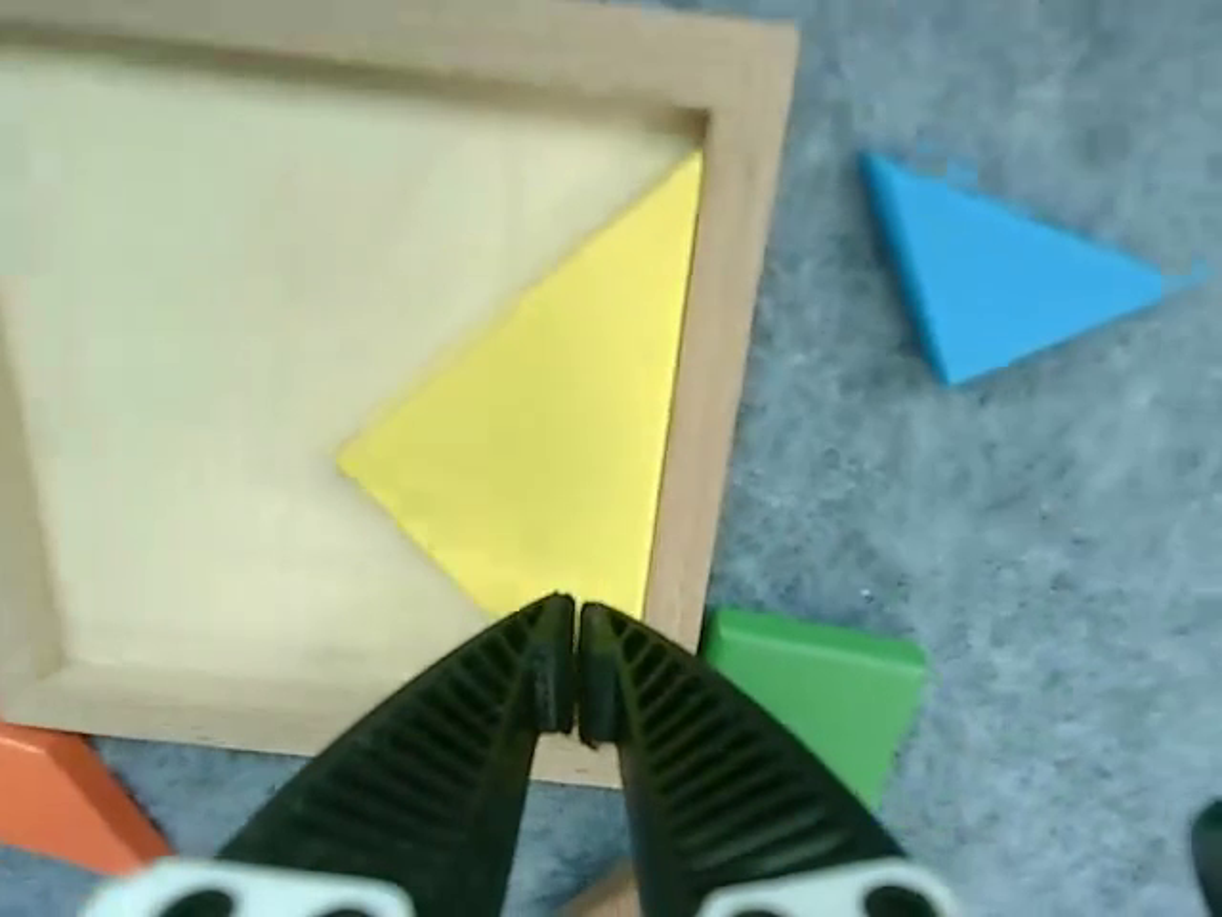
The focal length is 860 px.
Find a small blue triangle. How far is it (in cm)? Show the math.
Position in the image: (999, 285)
Edge pixels: (956, 382), (1024, 216)
Apparent size = √((1024 - 956)² + (382 - 216)²) = 179 px
Physical size ≈ 2.4 cm
Depth = focal length × physical size / apparent size = 860 × 2.4 / 179 = 11.5 cm
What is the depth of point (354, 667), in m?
0.15
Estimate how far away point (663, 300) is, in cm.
12.2
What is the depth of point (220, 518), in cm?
14.7
